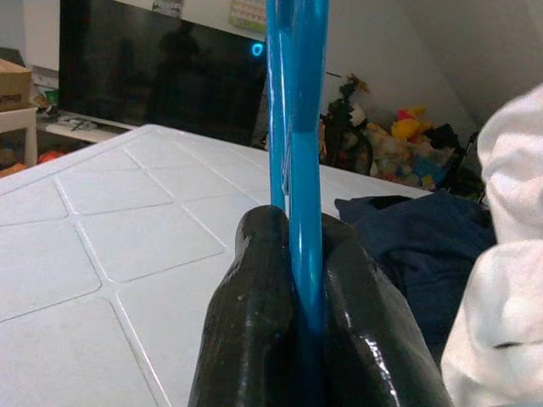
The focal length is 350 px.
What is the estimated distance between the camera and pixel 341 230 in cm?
7.7

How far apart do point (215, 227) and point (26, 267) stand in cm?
16.2

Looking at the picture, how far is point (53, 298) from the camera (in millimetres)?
210

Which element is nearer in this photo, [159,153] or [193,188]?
[193,188]

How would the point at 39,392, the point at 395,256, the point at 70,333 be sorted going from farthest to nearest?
1. the point at 395,256
2. the point at 70,333
3. the point at 39,392

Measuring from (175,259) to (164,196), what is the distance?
12.8 cm

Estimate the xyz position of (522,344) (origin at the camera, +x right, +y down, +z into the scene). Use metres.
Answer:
(0.114, 0.066, 0.159)

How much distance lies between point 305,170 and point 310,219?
0.010 meters

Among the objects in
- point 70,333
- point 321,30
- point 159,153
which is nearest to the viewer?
point 321,30

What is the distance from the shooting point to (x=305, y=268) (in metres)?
0.066

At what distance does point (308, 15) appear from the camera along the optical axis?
62 millimetres

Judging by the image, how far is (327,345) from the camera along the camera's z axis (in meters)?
0.061

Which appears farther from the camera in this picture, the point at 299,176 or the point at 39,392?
the point at 39,392

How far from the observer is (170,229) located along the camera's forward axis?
12.85 inches

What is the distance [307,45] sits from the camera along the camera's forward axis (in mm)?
65

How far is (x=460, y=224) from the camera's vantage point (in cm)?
25.5

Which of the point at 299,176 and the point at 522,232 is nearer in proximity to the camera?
the point at 299,176

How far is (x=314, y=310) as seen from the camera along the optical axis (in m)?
0.064

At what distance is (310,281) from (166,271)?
22.1 centimetres

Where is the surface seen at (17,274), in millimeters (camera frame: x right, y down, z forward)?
(-164, 46, 220)

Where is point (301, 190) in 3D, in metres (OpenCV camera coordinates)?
(0.005, -0.002, 0.070)

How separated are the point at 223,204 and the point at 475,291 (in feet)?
0.942

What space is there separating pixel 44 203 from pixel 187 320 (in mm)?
187
